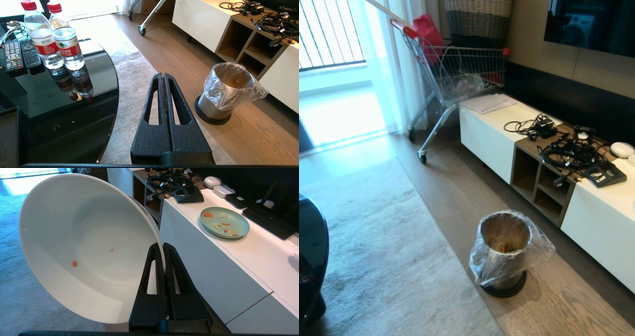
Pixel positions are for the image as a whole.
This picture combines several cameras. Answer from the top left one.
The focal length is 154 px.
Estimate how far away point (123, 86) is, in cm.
107.3
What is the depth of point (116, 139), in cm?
81.5
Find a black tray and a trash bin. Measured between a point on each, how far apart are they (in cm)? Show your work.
Black tray: pixel (9, 140), depth ≈ 34.2 cm
Trash bin: pixel (227, 93), depth ≈ 68.9 cm
Gap in the image plane ≈ 67.3 cm
Depth gap = 68.9 − 34.2 = 34.7 cm
Straight-line distance = √(gap in the image plane² + depth gap²) = √(67.3² + 34.7²) = 75.7 cm
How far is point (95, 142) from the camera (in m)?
0.35
